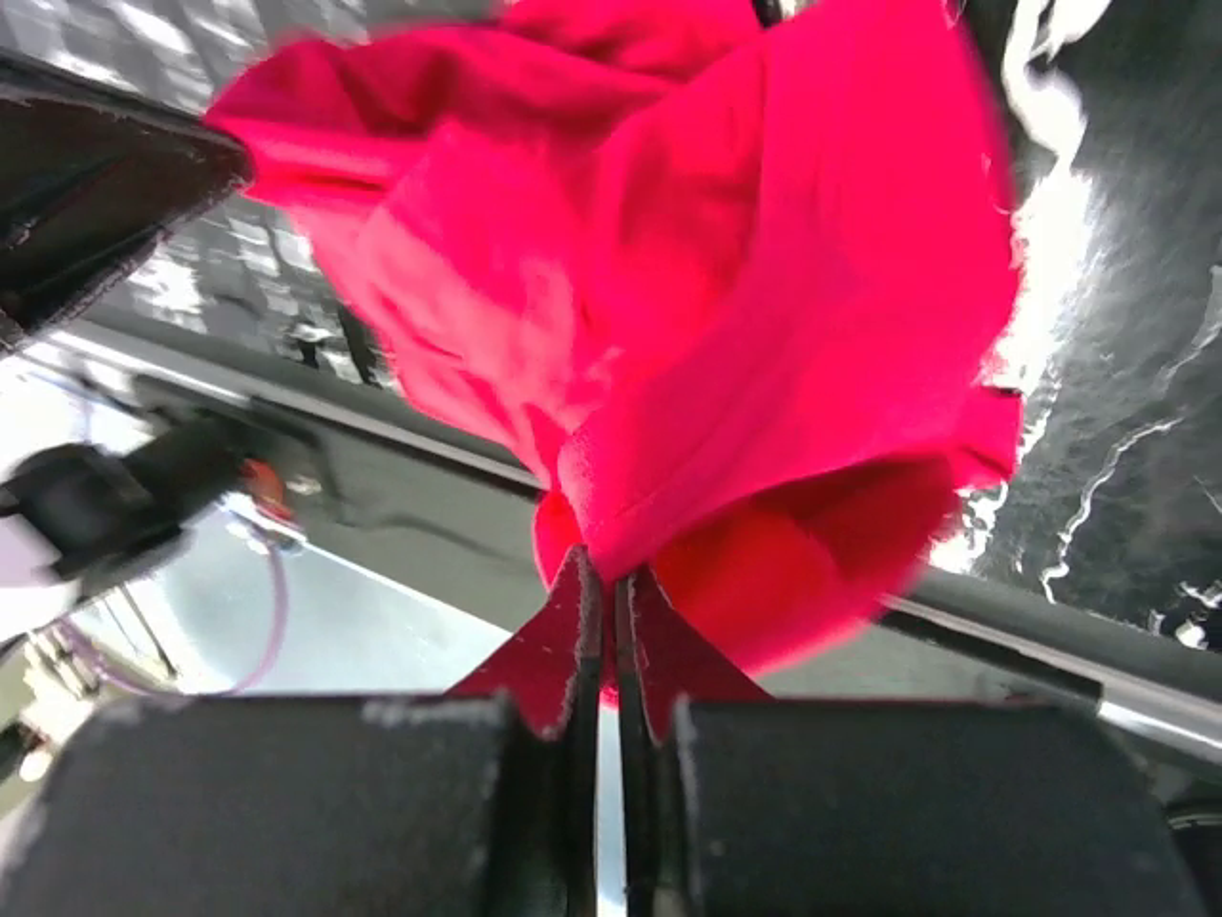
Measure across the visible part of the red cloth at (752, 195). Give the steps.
Physical size ≈ 22.7 cm
Opposite edges: (455, 423), (962, 35)
Apparent size = √((962 − 455)² + (423 − 35)²) = 638 px
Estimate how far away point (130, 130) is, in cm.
18.2
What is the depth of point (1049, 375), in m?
0.25
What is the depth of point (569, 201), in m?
0.24
